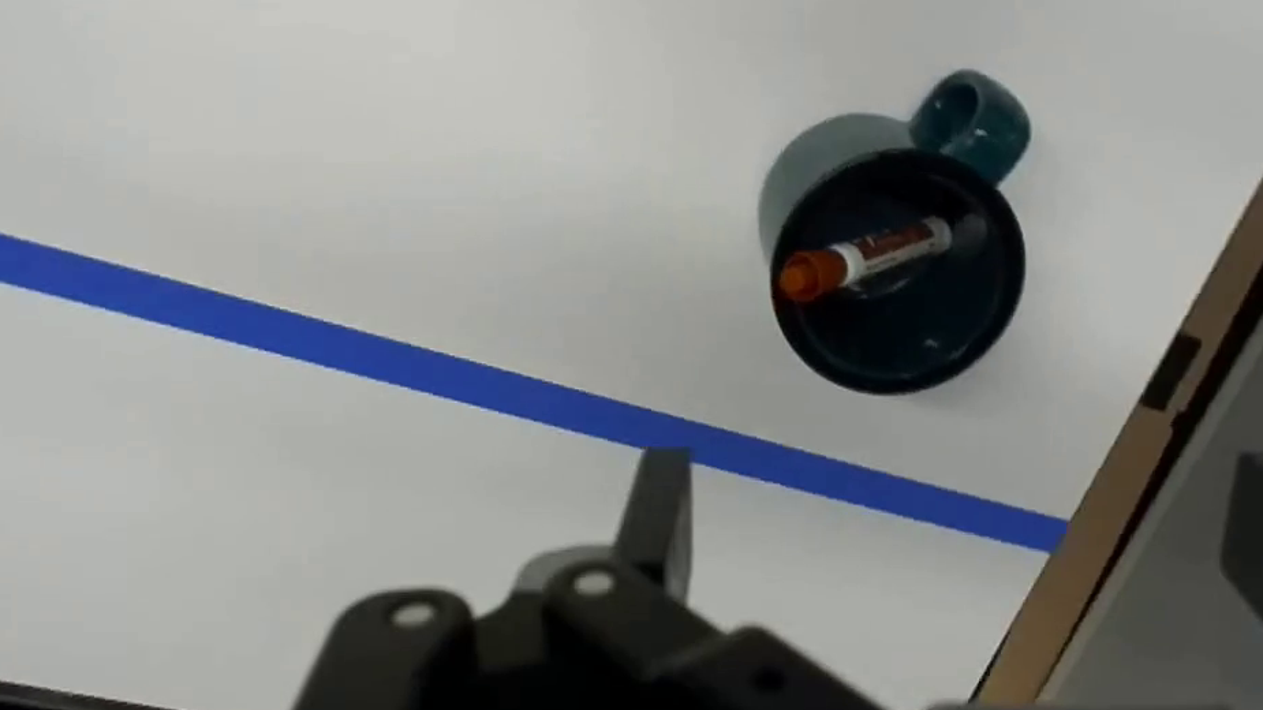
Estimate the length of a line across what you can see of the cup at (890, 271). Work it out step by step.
Real size: about 11.9 cm
Opposite edges: (886, 394), (896, 119)
Size in pixels = sqrt((896 - 886)^2 + (394 - 119)^2) = 275 px
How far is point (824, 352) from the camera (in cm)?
40.4
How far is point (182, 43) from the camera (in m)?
0.41
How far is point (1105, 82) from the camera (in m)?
0.46
